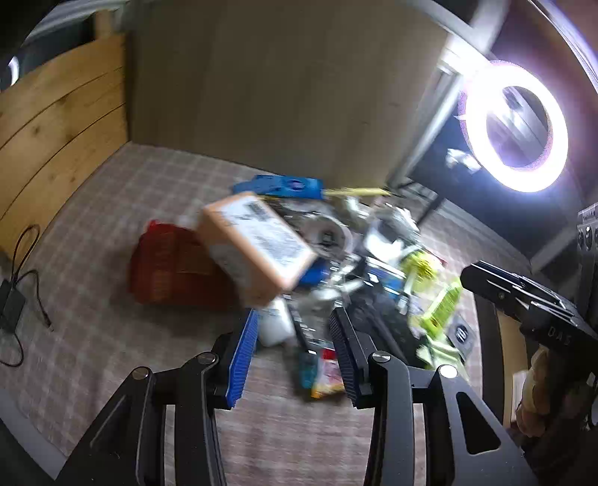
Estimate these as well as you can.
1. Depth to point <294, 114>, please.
Relative to the camera, point <294, 114> sits at a depth of 341 mm.
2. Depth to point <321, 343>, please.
Relative to the camera, point <321, 343> sits at a depth of 249 mm.
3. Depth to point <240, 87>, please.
Relative to the camera, point <240, 87> sits at a depth of 312 mm.
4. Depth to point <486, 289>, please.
Relative to the camera, point <486, 289> sits at a depth of 121 mm.
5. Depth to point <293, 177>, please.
Relative to the camera, point <293, 177> sits at a depth of 399 mm.
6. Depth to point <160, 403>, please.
Relative to the camera, point <160, 403> sits at a depth of 62 mm.
